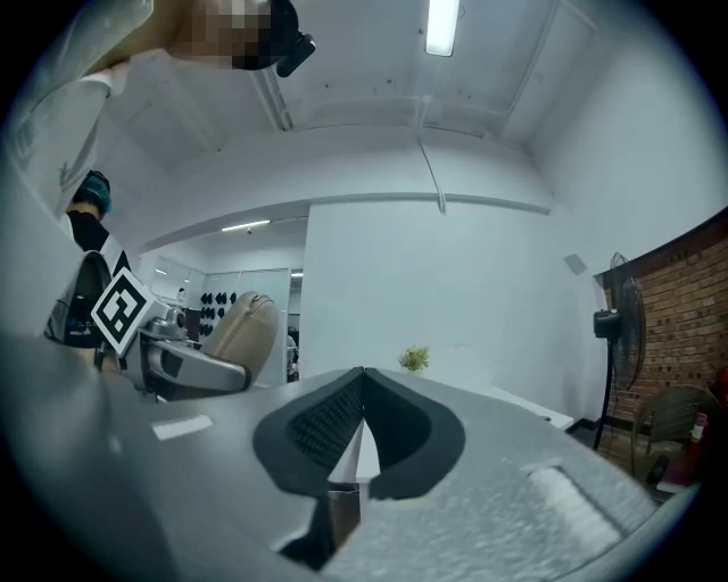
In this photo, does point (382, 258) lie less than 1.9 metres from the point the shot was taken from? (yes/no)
yes
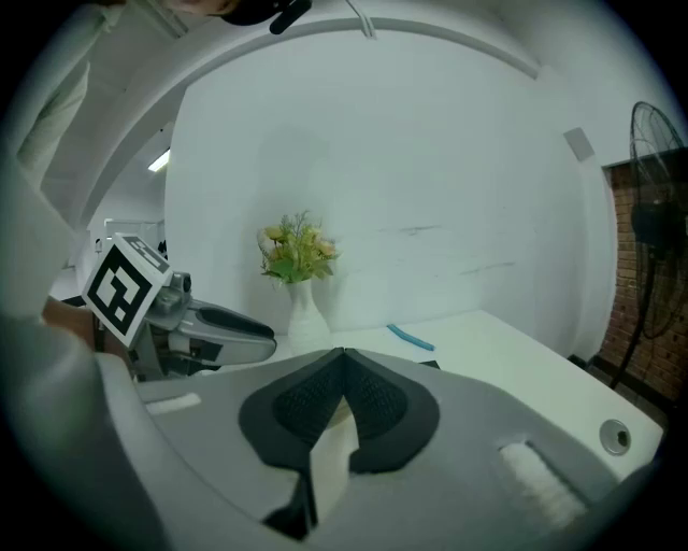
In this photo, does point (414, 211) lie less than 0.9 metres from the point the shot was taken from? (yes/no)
yes
